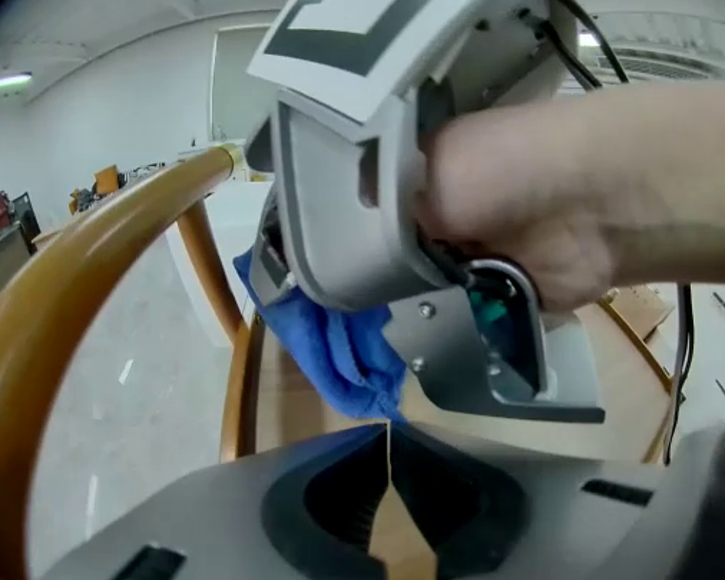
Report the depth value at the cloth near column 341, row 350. Around 115 millimeters.
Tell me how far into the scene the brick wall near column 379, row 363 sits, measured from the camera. No brick wall in view.
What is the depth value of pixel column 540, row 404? Around 60 millimeters.
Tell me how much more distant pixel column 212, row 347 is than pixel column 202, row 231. Around 810 millimeters.
